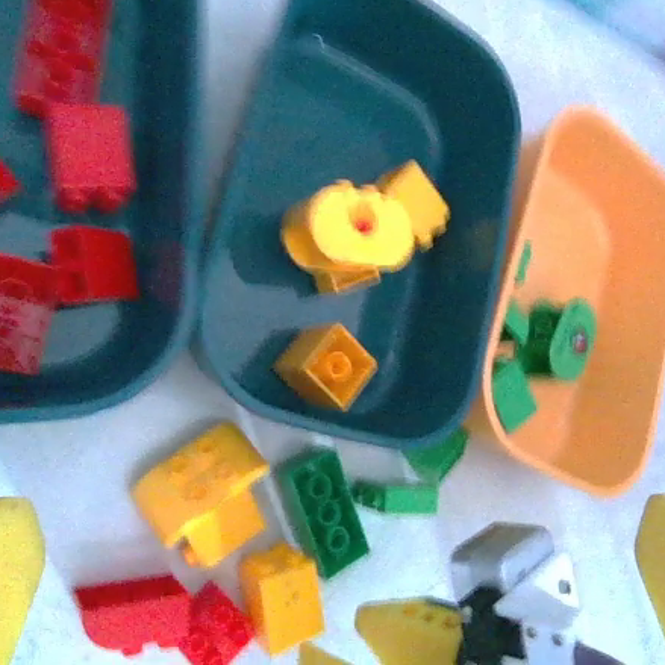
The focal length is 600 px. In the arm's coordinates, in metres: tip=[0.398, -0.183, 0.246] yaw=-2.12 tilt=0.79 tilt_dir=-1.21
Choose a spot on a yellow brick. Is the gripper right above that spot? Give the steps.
Yellow brick: at (279, 577)
Where the gripper would land: (85, 434)
Offset right in the picture ≈ 0.088 m
Offset up in the picture ≈ -0.073 m
Picture right, in the arm's axes = (cos(yaw), sin(yaw)) = (cos(-2.12), sin(-2.12)) = (-0.522, -0.853)
Picture up, in the arm's axes = (-sin(yaw), cos(yaw)) = (0.853, -0.522)
Move = offset right × picture right + offset up × picture up = 0.088 × (-0.522, -0.853) + (-0.073) × (0.853, -0.522) = (-0.108, -0.037) m
Target = tip + move = (0.398, -0.183) + (-0.108, -0.037) = (0.290, -0.220) m
Distance to move = √((-0.108)² + (-0.037)²) = 0.114 m
Lined up (within 0.02 m)? 0.114 ≥ 0.02, so no
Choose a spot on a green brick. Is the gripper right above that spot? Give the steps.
Green brick: at (317, 497)
Where the gripper would land: (85, 434)
Offset right in the picture ≈ 0.114 m
Offset up in the picture ≈ -0.037 m
Picture right, in the arm's axes = (cos(yaw), sin(yaw)) = (cos(-2.12), sin(-2.12)) = (-0.522, -0.853)
Picture up, in the arm's axes = (-sin(yaw), cos(yaw)) = (0.853, -0.522)
Move = offset right × picture right + offset up × picture up = 0.114 × (-0.522, -0.853) + (-0.037) × (0.853, -0.522) = (-0.091, -0.078) m
Target = tip + move = (0.398, -0.183) + (-0.091, -0.078) = (0.307, -0.261) m
Distance to move = √((-0.091)² + (-0.078)²) = 0.120 m
Lined up (within 0.02 m)? 0.120 ≥ 0.02, so no
